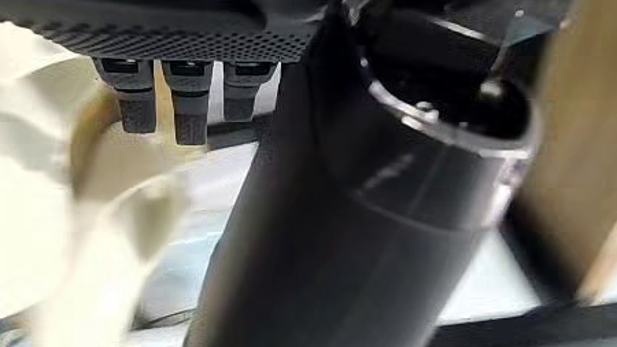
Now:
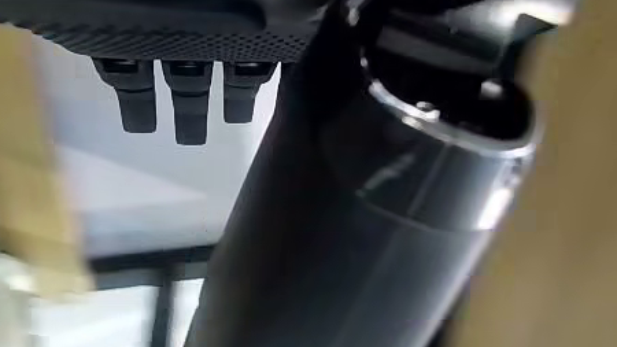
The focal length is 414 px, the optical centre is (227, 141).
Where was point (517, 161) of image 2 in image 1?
on the gripper
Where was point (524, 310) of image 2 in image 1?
[565, 83]
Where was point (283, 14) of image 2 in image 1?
on the gripper
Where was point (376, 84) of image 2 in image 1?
on the gripper
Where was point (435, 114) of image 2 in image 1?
on the gripper
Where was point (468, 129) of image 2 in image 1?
on the gripper
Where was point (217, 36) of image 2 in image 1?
on the gripper
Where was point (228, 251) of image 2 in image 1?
on the gripper
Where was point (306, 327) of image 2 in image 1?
on the gripper
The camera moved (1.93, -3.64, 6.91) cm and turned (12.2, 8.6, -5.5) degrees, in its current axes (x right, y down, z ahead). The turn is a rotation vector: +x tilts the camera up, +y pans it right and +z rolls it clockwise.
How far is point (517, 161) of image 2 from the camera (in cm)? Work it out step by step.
In image 1: it moves with the camera, so can't triangulate
Depth ≈ 5.5 cm
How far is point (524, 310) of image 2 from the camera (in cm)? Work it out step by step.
In image 1: (565, 83)
Lens distortion: small
Corrected for the turn = (565, 83) rotated by (-12.2, -8.6, 5.5) degrees = (472, 200)
Disparity in y = 200 - 310 = -110 px
Pixels from centre = 200 - 141 = 59 px
Depth = (focal length × move down - pixels from centre × move ahead) / disparity = (414 × (-3.64) - 59 × 6.91) / (-110) = (-1506.96 - 407.69) / (-110) = -1914.65 / (-110) = 17.4 cm
